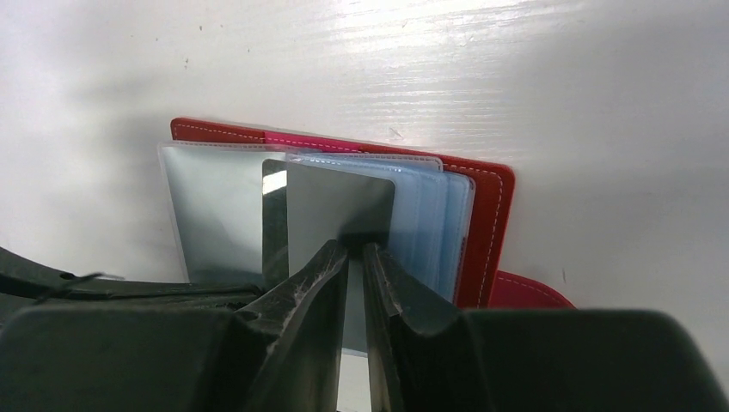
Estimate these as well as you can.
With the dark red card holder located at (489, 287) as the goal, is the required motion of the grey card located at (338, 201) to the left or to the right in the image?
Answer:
right
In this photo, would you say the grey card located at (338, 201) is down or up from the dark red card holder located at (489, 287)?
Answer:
up
